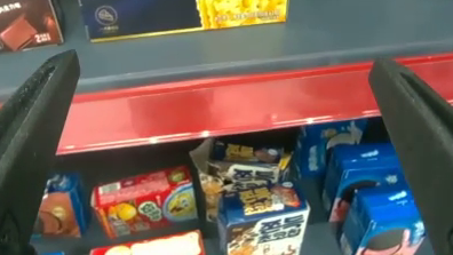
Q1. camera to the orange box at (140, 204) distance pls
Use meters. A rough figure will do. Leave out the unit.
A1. 0.55

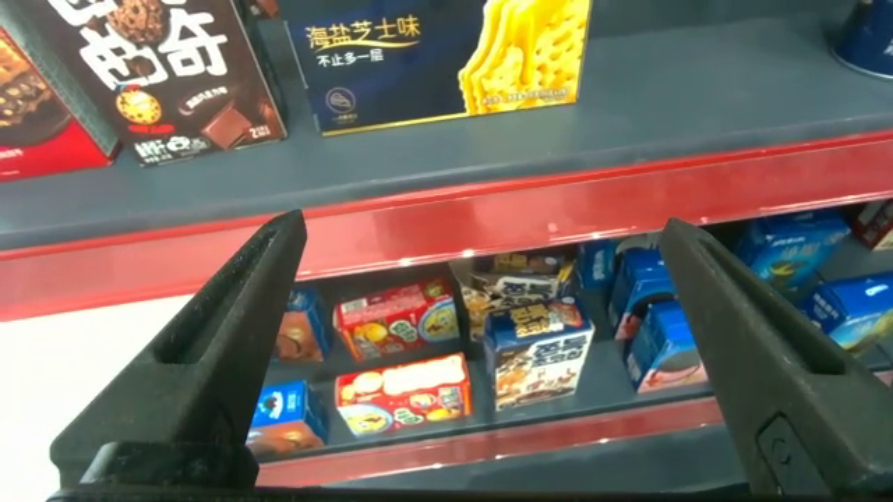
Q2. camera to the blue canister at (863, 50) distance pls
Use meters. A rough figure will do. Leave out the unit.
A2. 0.29

